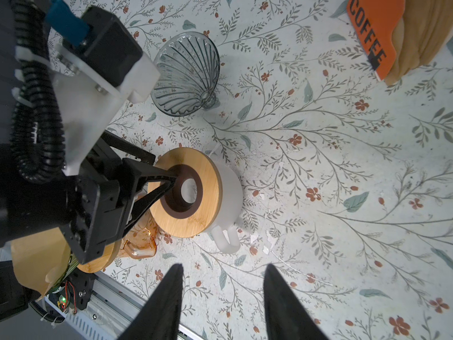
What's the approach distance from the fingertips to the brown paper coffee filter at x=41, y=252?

About 8.6 cm.

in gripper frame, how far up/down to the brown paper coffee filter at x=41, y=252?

8.5 cm down.

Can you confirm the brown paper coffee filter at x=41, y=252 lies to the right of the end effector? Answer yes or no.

No

